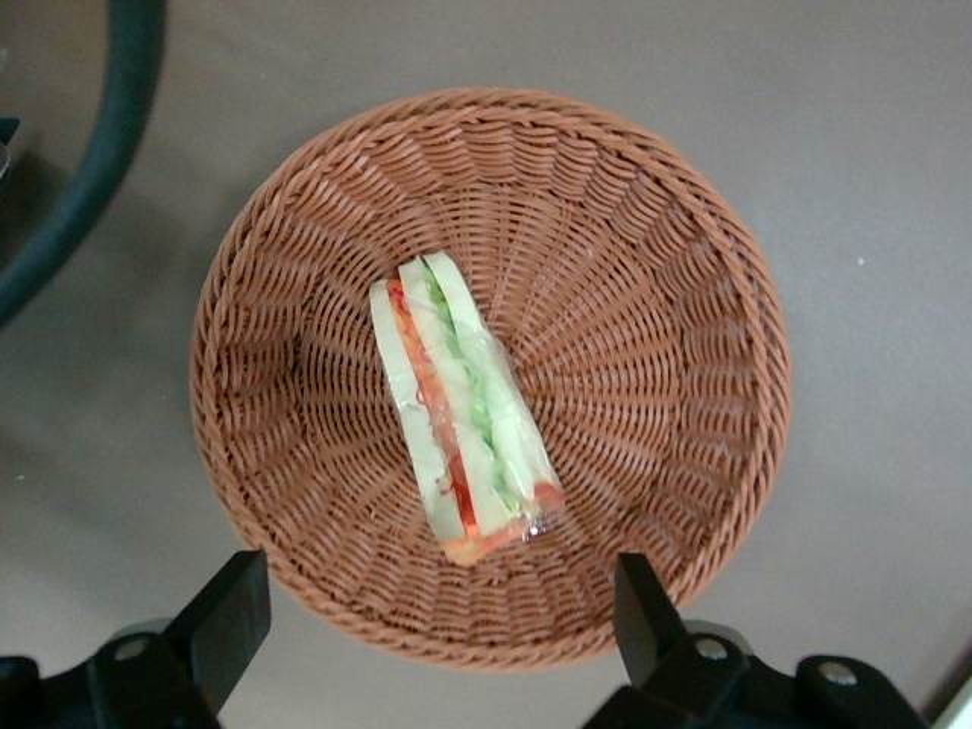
Which is nearest the camera out of the sandwich and the basket?
=> The sandwich.
i wonder if the basket is wider than 200 mm
=> Yes.
I'd like to know the width of the sandwich. Answer in millimeters. Roughly is fine.
=> Approx. 52 mm.
